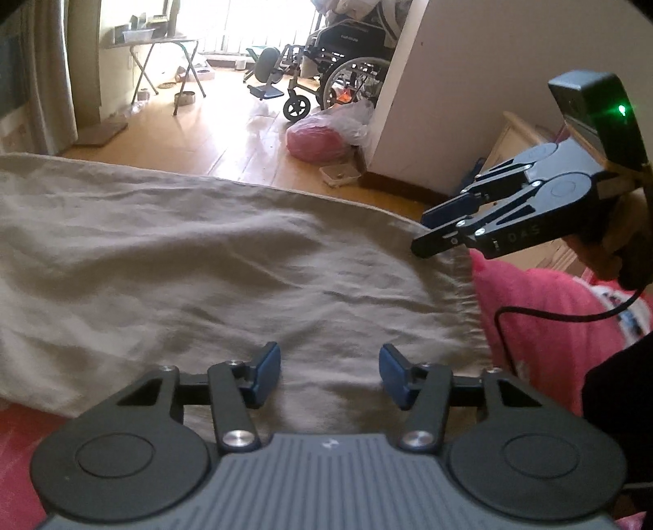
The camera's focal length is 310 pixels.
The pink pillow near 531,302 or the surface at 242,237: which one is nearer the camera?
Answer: The surface at 242,237.
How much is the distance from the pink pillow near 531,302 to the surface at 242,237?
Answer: 287 millimetres.
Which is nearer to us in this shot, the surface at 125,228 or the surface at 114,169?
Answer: The surface at 125,228.
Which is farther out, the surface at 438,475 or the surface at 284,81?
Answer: The surface at 284,81.
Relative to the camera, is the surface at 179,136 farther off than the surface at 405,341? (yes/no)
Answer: Yes.
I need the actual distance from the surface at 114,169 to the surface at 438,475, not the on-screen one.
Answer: 312 millimetres.
